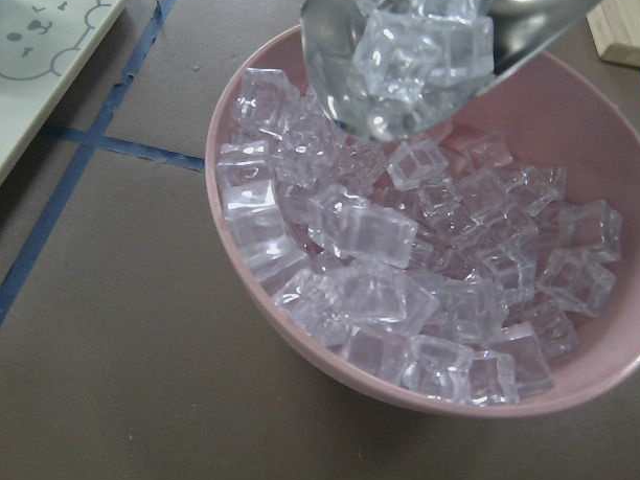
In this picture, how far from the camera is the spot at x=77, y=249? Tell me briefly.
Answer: Along the camera's viewing axis, the spot at x=77, y=249 is 26.5 centimeters out.
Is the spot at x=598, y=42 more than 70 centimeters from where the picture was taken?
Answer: nope
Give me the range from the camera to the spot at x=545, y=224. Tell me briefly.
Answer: The distance between the lens and the spot at x=545, y=224 is 25.6 centimeters.
